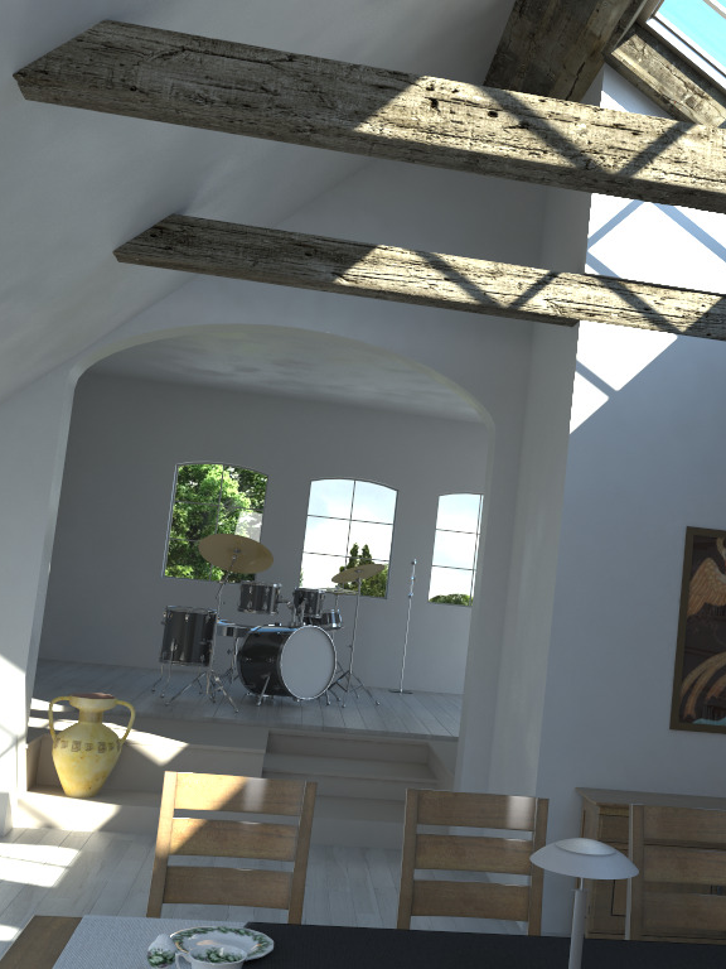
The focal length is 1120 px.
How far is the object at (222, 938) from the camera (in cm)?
265.8
